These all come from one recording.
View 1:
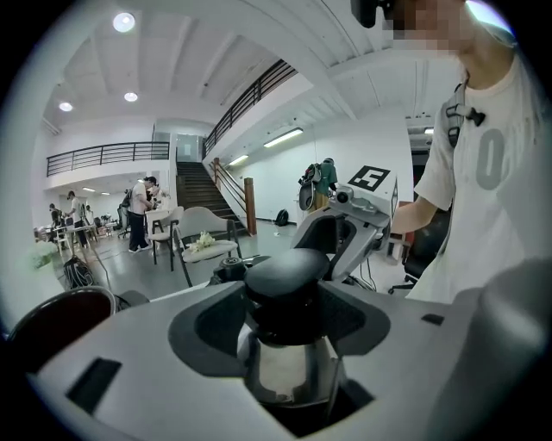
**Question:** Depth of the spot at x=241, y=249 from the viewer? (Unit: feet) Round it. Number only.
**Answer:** 7

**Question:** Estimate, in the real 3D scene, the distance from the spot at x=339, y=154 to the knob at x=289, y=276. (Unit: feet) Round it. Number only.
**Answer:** 10

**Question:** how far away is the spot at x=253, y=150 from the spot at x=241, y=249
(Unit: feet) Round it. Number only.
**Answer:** 12

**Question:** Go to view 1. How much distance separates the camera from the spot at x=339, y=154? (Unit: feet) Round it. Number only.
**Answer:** 8

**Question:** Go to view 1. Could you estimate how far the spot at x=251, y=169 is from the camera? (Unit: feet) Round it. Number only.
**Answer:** 15

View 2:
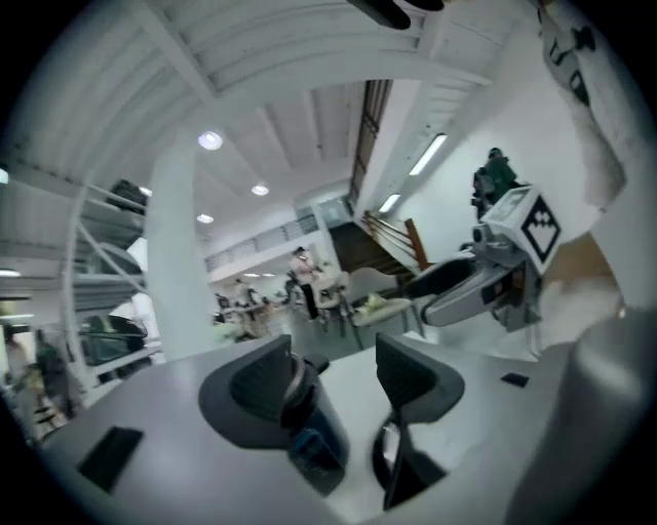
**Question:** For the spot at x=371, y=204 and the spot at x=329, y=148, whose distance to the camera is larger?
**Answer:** spot at x=329, y=148

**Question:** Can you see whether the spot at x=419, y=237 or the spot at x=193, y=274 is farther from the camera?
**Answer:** spot at x=419, y=237

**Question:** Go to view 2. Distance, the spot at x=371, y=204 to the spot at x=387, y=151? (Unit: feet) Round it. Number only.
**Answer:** 7

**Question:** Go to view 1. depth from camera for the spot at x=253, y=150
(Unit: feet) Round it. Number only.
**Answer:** 14

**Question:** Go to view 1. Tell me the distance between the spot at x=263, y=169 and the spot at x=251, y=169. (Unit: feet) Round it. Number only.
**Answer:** 2

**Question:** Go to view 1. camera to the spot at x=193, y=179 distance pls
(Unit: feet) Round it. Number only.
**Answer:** 13

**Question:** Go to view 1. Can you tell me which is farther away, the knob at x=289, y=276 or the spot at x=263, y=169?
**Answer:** spot at x=263, y=169

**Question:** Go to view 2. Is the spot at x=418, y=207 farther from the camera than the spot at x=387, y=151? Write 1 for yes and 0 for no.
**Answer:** 1

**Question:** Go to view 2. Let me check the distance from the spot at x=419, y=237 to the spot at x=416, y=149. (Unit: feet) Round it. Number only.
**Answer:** 6

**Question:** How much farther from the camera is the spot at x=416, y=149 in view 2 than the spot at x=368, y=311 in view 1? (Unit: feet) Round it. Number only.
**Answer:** 8

